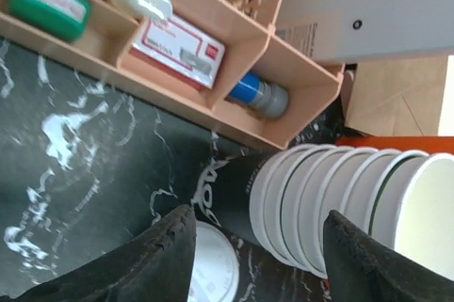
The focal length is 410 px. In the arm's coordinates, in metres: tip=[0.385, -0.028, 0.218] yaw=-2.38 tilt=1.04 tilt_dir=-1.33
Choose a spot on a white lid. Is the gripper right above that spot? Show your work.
White lid: at (214, 274)
Where the gripper would land: (85, 182)
Gap right in the image ≈ 0.087 m
Gap up in the image ≈ -0.076 m
Image right, in the arm's axes = (cos(yaw), sin(yaw)) = (cos(-2.38), sin(-2.38)) = (-0.724, -0.690)
Image up, in the arm's axes = (-sin(yaw), cos(yaw)) = (0.690, -0.724)
Move = gap right × image right + gap up × image up = 0.087 × (-0.724, -0.690) + (-0.076) × (0.690, -0.724) = (-0.115, -0.005) m
Target = tip + move = (0.385, -0.028) + (-0.115, -0.005) = (0.270, -0.033) m
Length of the move = √((-0.115)² + (-0.005)²) = 0.115 m
Lined up (within 0.02 m)? 0.115 ≥ 0.02, so no
